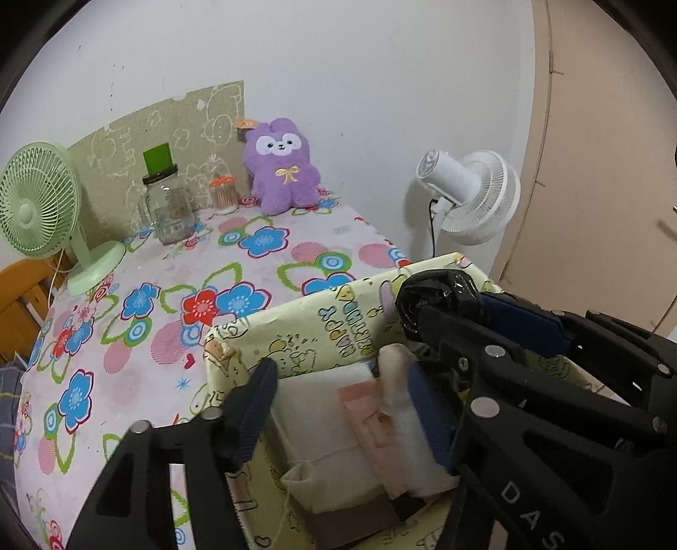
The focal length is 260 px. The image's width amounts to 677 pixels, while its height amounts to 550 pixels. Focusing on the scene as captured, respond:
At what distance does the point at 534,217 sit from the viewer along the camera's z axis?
84.1 cm

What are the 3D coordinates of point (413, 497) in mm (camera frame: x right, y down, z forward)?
(39, 111, 107)

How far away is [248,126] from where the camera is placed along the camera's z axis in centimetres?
43.4

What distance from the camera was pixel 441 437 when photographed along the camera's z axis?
0.067 metres

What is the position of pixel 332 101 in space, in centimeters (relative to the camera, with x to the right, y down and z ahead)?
(-2.0, -45.5, 48.7)

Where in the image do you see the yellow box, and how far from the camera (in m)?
(338, 326), 0.171 m

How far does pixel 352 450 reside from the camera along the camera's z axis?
4.81 inches

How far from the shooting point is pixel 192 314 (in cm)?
27.9

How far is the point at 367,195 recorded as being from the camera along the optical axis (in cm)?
69.8

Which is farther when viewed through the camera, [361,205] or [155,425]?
[361,205]

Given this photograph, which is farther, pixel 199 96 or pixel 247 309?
pixel 199 96

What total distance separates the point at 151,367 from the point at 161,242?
12.09 inches

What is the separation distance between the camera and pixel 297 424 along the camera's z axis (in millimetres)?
134

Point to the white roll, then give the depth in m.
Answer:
(402, 406), 0.132 m

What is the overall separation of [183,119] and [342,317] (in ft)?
1.799

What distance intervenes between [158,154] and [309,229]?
30.8 cm

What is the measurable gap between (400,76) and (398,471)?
30.42 inches

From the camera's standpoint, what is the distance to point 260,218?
0.459 m

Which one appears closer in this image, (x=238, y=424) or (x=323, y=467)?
(x=238, y=424)
